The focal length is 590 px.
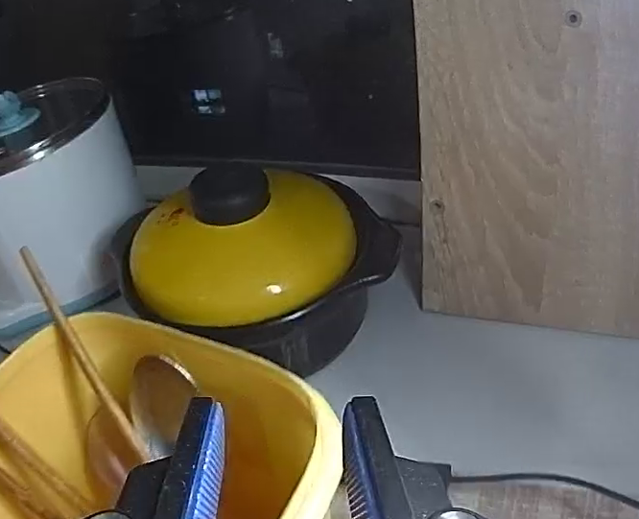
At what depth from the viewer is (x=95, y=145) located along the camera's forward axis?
1.349 feet

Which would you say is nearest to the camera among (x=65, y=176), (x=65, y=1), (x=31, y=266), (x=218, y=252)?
(x=31, y=266)

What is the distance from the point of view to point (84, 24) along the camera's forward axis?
0.509 meters

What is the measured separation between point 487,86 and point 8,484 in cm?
30.8

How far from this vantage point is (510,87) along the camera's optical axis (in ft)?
1.012

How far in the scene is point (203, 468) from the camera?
0.307 ft

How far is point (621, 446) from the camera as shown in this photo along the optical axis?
29.9 cm

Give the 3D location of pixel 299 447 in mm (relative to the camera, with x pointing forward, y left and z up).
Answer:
(197, 6, -65)

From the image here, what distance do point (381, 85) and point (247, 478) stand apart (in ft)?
1.078

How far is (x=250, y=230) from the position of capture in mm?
339

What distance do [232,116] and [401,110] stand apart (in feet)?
0.521

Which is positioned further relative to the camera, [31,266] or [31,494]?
[31,266]

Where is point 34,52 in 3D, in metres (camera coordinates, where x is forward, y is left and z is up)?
(0.551, 0.302, 0.223)

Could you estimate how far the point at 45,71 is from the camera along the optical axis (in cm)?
56.5

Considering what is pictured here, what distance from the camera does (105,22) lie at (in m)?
0.501

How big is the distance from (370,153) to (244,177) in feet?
0.613

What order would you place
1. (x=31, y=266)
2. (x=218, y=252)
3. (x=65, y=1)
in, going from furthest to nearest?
(x=65, y=1)
(x=218, y=252)
(x=31, y=266)

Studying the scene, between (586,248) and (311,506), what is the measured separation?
259 millimetres

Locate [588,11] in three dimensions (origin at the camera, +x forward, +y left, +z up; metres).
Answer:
(0.269, -0.143, 0.130)

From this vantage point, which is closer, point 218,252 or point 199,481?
point 199,481

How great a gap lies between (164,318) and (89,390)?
9.6cm

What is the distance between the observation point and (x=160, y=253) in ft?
1.149

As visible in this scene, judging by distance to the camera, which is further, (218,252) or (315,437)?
(218,252)
